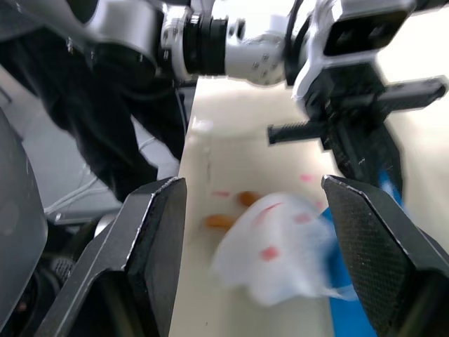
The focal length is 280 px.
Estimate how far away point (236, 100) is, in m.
0.348
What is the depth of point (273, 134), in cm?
20.5
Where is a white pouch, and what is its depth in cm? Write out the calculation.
Position in the image: (275, 252)
Edge pixels: (277, 193), (285, 300)
Size in the image = sqrt((285 - 277)^2 + (300 - 193)^2) = 107 px
Physical size: about 7.4 cm
Distance from the camera = focal length * physical size / size in the image = 280 * 7.4 / 107 = 19.4 cm
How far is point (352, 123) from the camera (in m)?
0.180
